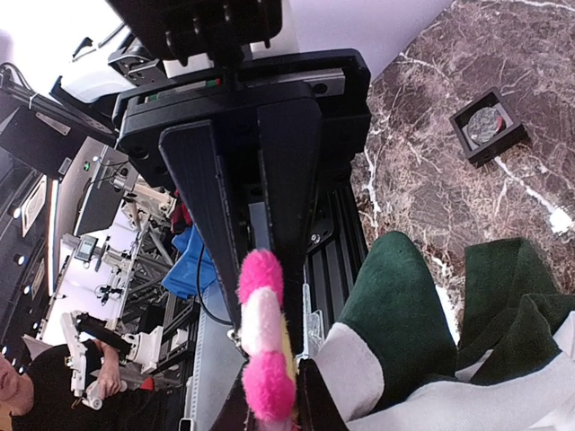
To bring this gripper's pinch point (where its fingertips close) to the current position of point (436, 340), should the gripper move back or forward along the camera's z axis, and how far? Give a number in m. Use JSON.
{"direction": "forward", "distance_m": 0.024}

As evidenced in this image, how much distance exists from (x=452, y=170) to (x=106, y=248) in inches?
137.19

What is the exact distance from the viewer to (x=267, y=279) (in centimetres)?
8.0

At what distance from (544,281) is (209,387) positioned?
0.591 meters

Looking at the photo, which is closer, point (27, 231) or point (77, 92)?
point (77, 92)

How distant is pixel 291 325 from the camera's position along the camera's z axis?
0.296 ft

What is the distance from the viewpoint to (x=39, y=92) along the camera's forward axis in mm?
536

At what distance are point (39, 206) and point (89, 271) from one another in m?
1.947

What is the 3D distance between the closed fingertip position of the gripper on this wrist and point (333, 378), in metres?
0.021

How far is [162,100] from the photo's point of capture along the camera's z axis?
100 millimetres

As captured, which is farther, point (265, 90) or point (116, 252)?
point (116, 252)

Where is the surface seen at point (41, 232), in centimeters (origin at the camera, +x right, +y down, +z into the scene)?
(-383.4, 25.9, 394.0)

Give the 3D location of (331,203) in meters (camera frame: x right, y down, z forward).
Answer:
(0.080, -0.019, 0.463)

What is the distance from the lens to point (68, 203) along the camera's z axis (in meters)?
4.335

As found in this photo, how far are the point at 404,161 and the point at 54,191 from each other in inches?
198.92

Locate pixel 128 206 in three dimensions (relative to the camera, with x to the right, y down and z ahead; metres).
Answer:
(-1.904, -0.115, 3.579)

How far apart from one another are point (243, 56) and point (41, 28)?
2.143 feet

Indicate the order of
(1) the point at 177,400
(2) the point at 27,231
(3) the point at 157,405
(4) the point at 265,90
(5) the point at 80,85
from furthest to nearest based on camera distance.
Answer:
(2) the point at 27,231 > (3) the point at 157,405 > (1) the point at 177,400 > (5) the point at 80,85 > (4) the point at 265,90

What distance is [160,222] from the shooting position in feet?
11.411

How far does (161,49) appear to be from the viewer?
6.5 centimetres

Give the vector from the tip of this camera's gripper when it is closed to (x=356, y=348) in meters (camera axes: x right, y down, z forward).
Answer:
(0.029, 0.000, 0.016)

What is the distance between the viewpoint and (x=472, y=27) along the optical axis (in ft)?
1.082

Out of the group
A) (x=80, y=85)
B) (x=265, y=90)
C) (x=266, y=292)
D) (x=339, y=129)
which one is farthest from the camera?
(x=80, y=85)

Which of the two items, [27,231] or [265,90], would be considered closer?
[265,90]

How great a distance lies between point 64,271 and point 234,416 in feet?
12.196

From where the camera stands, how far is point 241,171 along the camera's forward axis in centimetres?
12.9

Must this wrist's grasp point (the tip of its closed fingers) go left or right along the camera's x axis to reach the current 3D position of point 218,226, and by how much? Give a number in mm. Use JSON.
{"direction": "left", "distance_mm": 18}
